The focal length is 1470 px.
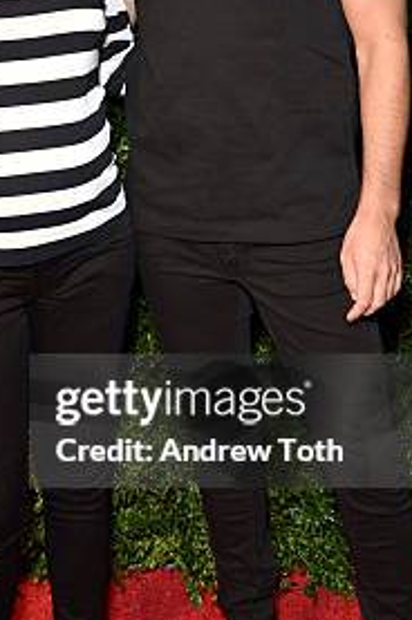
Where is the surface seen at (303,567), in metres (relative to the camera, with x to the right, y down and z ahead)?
(0.26, 0.69, 4.02)

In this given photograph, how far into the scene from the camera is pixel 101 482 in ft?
10.4

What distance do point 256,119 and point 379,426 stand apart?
2.28ft

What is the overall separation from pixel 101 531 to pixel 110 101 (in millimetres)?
1104

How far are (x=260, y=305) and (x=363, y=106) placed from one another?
476 millimetres

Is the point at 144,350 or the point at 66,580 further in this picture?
the point at 144,350

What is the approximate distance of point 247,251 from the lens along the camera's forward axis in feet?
9.93

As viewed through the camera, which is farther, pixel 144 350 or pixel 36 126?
pixel 144 350

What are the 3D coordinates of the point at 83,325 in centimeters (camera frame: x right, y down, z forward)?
(-25, 3, 298)

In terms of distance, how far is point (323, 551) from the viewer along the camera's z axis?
3976mm

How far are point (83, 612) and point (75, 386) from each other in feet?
1.68

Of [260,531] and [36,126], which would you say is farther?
[260,531]

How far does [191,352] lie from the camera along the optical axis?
127 inches

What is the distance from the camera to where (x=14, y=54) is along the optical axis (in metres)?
2.75

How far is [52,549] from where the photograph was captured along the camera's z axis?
3211 mm

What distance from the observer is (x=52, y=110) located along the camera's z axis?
2.80 meters

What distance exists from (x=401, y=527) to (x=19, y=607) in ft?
4.09

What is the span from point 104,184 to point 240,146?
29 cm

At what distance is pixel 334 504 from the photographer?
3.95 meters

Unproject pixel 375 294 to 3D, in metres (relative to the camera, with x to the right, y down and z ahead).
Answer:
(0.34, -0.03, 2.96)

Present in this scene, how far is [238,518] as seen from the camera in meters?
3.34
